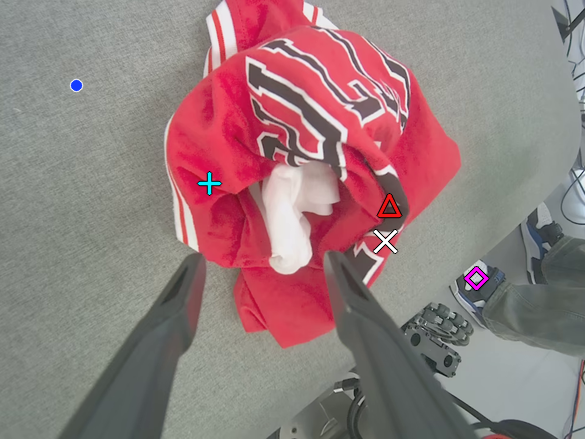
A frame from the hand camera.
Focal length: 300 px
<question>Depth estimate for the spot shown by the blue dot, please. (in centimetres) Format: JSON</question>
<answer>{"result_cm": 16.3}</answer>
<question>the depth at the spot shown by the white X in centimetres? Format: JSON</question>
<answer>{"result_cm": 14.9}</answer>
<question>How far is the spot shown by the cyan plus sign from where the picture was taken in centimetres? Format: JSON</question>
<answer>{"result_cm": 14.4}</answer>
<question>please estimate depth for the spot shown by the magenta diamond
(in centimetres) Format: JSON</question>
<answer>{"result_cm": 80.0}</answer>
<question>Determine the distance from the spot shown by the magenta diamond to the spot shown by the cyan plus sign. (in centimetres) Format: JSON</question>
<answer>{"result_cm": 85.1}</answer>
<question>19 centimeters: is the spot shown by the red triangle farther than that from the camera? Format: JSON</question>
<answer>{"result": false}</answer>
